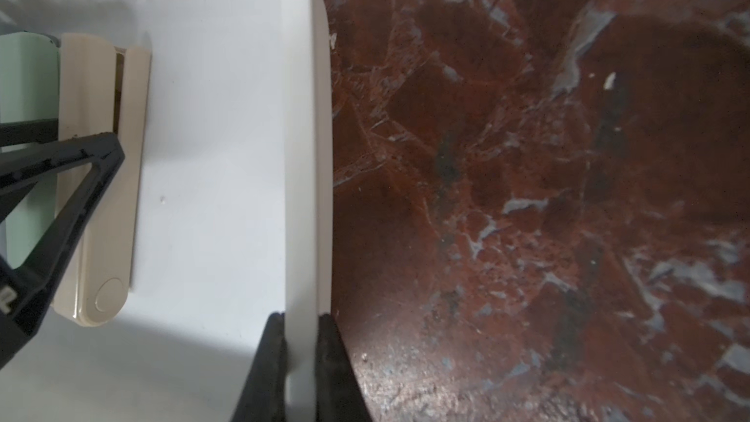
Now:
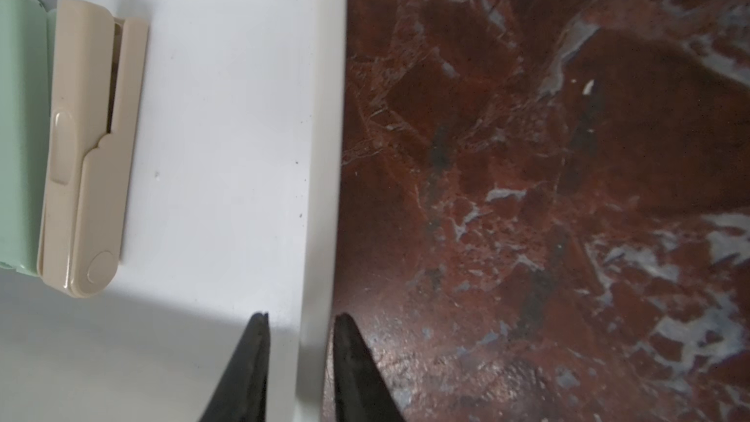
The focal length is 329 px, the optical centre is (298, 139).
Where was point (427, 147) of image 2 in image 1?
[433, 157]
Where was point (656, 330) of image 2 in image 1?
[723, 361]
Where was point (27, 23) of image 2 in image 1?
[37, 59]
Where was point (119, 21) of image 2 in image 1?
[121, 51]
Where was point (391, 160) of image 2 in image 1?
[396, 173]
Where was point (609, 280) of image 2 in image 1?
[657, 301]
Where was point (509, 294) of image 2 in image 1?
[538, 318]
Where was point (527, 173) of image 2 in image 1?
[547, 180]
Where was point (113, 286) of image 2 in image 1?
[122, 314]
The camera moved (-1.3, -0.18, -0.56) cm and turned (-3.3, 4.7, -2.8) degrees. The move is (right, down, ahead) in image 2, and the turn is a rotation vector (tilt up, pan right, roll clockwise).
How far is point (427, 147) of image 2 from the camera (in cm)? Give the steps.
In image 1: (433, 157)
Lens distortion: small
Corrected for the turn = (433, 157) rotated by (3.3, -4.7, 2.8) degrees = (402, 144)
Disparity in x = 402 − 427 = -25 px
Pixels from centre = 402 − 298 = 104 px
Depth = (focal length × move right − pixels from centre × move ahead) / disparity = (329 × (-1.3) − 104 × (-0.56)) / (-25) = (-427.7 − (-58.24)) / (-25) = -369.46 / (-25) = 14.8 cm
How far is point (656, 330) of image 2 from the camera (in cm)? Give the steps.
In image 1: (723, 361)
Lens distortion: small, but non-square pixels can throw off triangulation
Depth ≈ 12.6 cm
